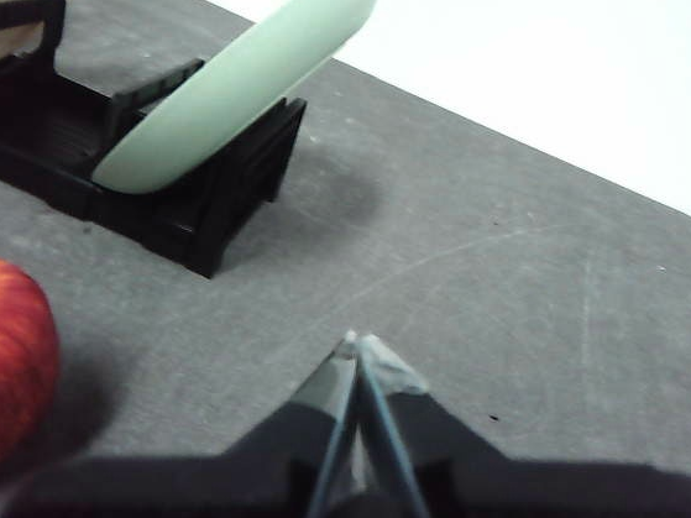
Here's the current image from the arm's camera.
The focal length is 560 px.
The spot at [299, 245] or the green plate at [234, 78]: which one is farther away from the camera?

spot at [299, 245]

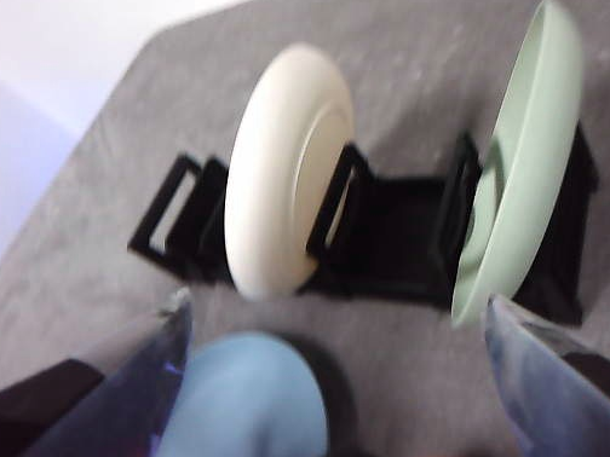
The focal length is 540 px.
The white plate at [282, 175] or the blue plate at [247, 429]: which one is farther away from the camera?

blue plate

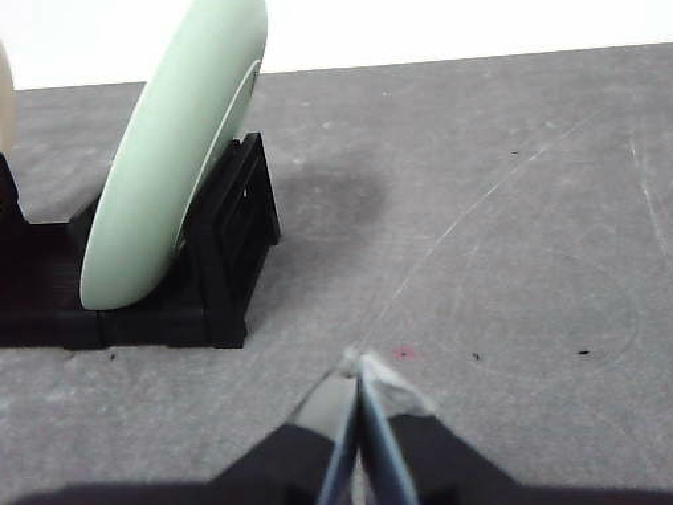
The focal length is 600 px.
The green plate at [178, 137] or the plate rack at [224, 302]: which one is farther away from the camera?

plate rack

